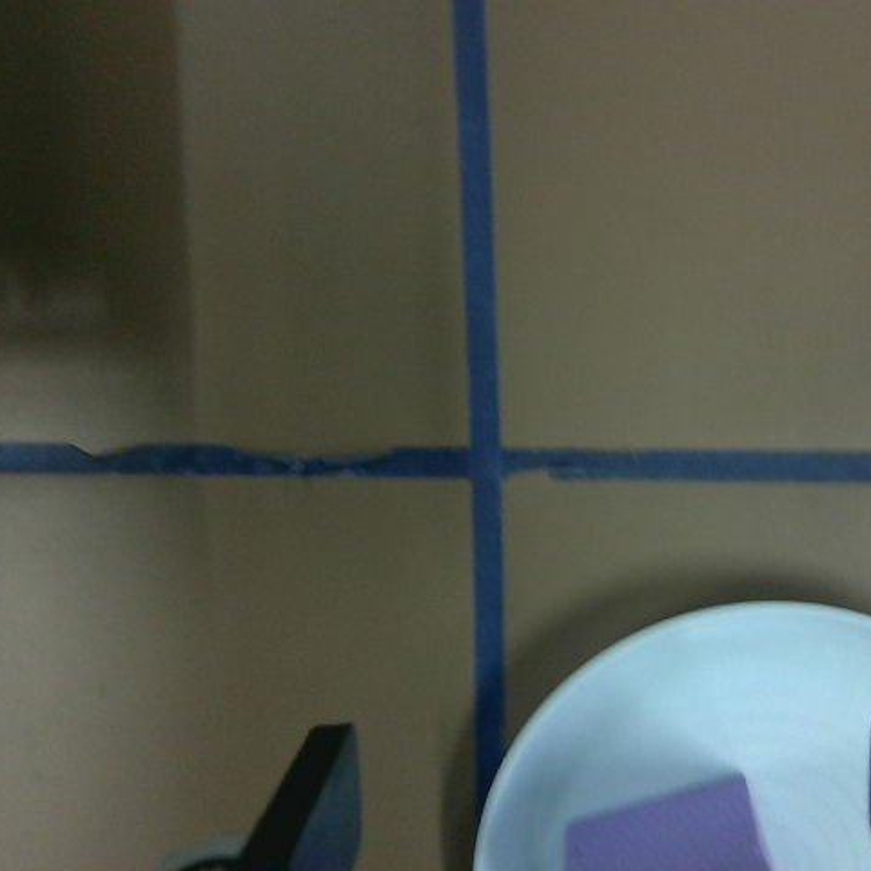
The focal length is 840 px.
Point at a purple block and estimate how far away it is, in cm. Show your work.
Location: (694, 830)
Opposite edges: (572, 822), (755, 822)
Span in pixels = 755 - 572 = 183 px
Actual span ~ 6.0 cm
Distance = focal length * actual span / span in pixels = 840 * 6.0 / 183 = 27.5 cm
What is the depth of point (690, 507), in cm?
27.1
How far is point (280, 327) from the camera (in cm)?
27.2
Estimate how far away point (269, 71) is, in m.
0.265
